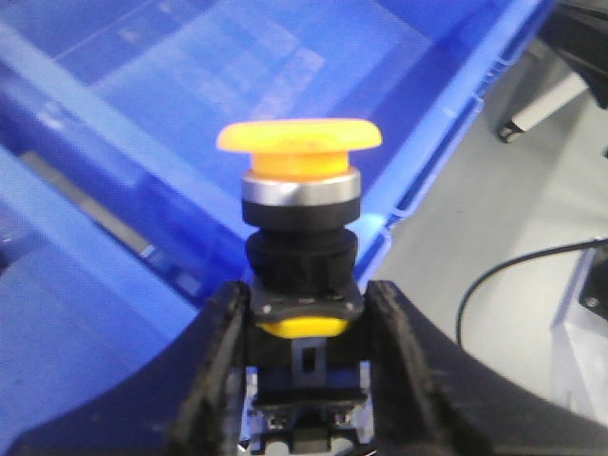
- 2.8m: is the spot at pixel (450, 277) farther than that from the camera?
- no
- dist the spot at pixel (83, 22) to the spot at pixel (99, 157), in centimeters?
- 28.9cm
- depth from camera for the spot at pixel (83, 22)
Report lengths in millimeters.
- 464mm
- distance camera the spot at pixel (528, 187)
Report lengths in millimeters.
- 1553mm
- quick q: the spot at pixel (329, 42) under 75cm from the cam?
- yes
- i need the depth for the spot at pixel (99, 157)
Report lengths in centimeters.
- 24.7cm
